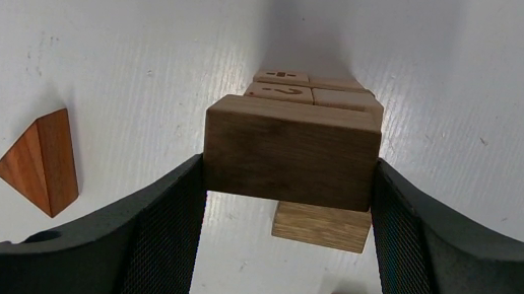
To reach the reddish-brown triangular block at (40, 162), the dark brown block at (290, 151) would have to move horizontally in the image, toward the left.
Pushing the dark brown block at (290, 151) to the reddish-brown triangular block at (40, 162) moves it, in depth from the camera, farther
